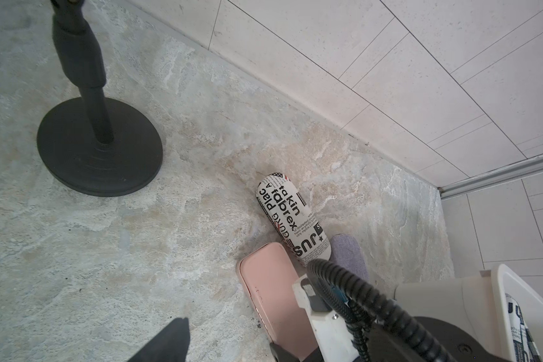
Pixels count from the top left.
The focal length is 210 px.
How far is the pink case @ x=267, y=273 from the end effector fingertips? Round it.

0.19 metres

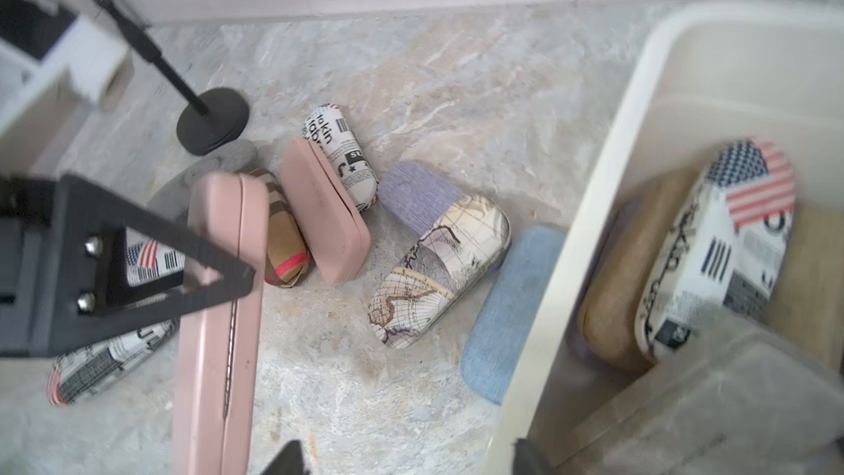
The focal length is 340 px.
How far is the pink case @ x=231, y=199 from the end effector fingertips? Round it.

0.18 metres

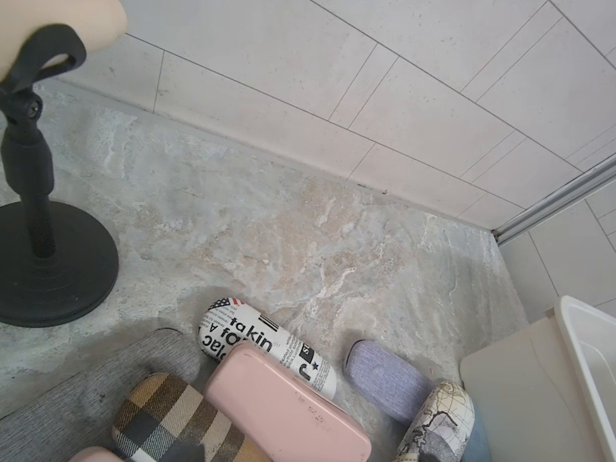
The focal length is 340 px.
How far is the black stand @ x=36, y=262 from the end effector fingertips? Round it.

0.31 metres

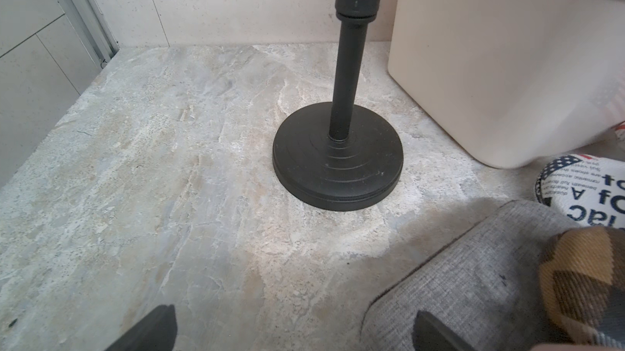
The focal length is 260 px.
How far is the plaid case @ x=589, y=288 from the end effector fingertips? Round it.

0.12 metres

